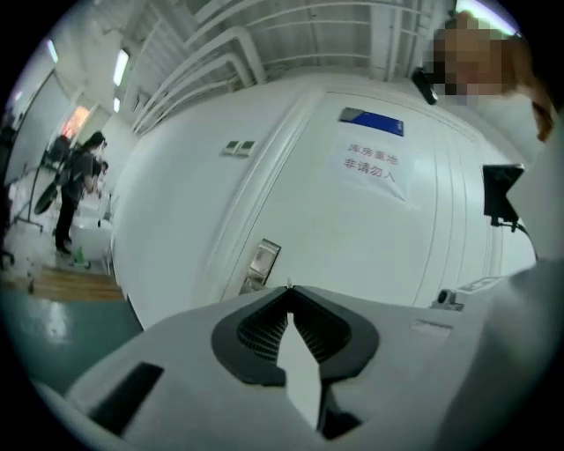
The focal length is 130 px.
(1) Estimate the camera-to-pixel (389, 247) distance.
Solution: 32.3 centimeters
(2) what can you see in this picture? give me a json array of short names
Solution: ["gripper", "white door", "door handle", "blue sign", "paper notice with red chinese text", "wall switches", "ceiling pipes", "ceiling lights", "person in dark clothes", "green floor"]
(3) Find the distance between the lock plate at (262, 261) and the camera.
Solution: 42.4 centimeters
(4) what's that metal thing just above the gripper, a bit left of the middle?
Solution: it's a door handle on a metal plate.
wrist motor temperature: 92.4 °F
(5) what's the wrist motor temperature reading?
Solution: the wrist motor is reading 92.4 °F.
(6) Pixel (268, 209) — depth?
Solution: 46.3 centimeters
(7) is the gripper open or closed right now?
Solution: closed, or very nearly
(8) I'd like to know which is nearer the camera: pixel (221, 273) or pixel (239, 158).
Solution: pixel (221, 273)
